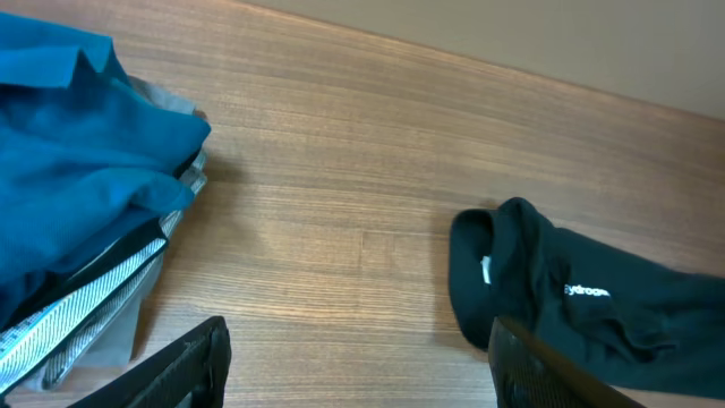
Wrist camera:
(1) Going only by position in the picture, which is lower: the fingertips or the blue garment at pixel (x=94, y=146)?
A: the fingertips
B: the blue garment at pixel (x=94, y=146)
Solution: A: the fingertips
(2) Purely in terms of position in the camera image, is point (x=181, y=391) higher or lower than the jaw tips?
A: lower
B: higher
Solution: A: lower
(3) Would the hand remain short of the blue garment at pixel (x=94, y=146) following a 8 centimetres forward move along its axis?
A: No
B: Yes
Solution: B: Yes
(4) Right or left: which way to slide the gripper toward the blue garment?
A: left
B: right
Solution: A: left
